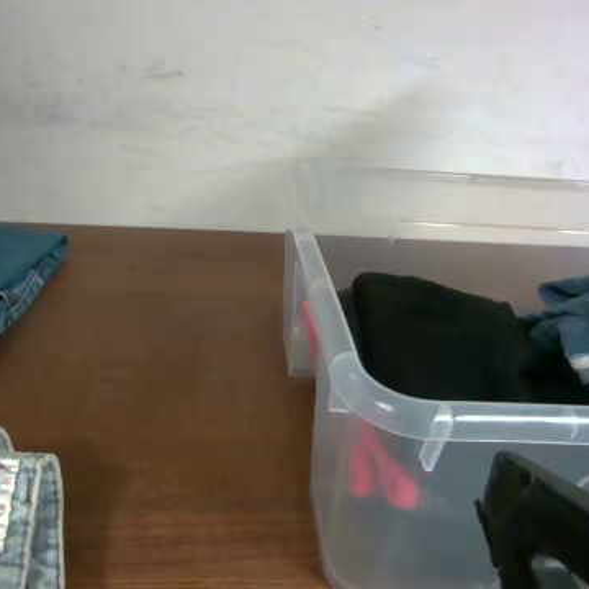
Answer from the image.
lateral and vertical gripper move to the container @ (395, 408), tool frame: right: 54mm, then down: 39mm
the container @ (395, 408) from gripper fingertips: 97mm
